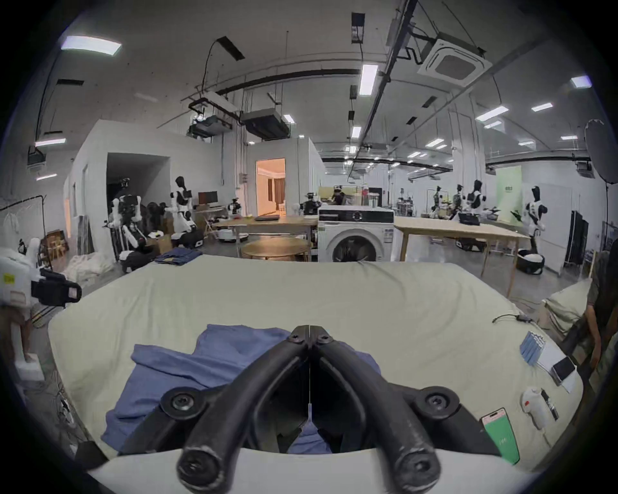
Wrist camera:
Prompt: Distance, the surface at (210, 295) to the surface at (224, 363)?
(a) 21 cm (b) 73 cm (c) 11 cm (d) 39 cm
Response: (d) 39 cm

Prompt: What distance is there between the surface at (214, 237) and the surface at (153, 205)?
(a) 101 cm (b) 196 cm (c) 52 cm
Response: (b) 196 cm

Prompt: Is the surface at (224, 363) in front of the surface at (214, 237), as seen from the camera?
(a) No (b) Yes
Response: (b) Yes

Prompt: Compute the depth of the surface at (153, 193) in camera coordinates.
(a) 91 cm (b) 397 cm (c) 43 cm (d) 190 cm
Response: (b) 397 cm

Prompt: In three-dimensional space, how far apart are the surface at (153, 193) and the surface at (423, 373)?
(a) 137 cm (b) 637 cm (c) 1371 cm (d) 296 cm
Response: (b) 637 cm

Prompt: Check if the surface at (153, 205) is closer to camera than the surface at (261, 282).
(a) No (b) Yes
Response: (a) No

Prompt: From the camera, how far is the surface at (210, 295)?
(a) 141 cm (b) 65 cm (c) 96 cm (d) 209 cm
Response: (b) 65 cm

